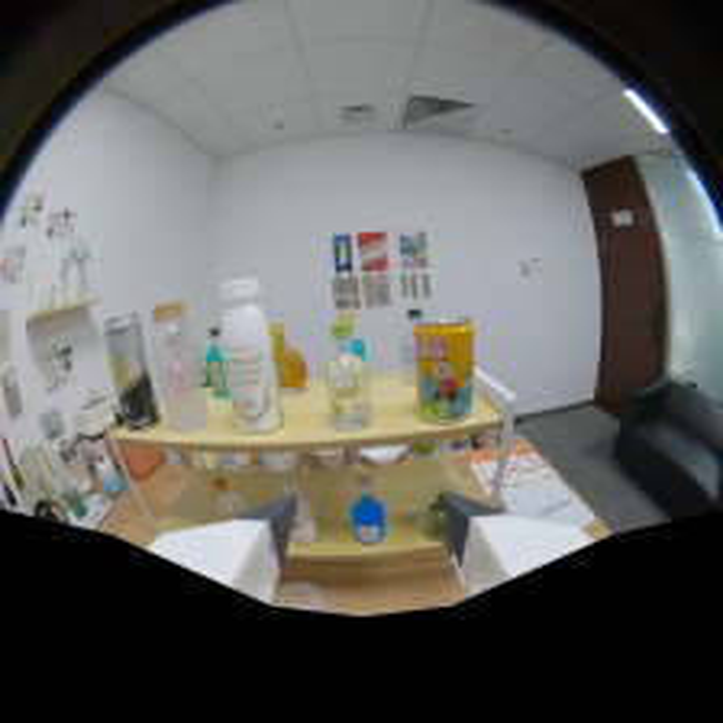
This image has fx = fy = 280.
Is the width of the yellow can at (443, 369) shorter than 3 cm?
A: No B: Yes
A
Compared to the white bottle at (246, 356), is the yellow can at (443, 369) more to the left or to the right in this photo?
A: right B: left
A
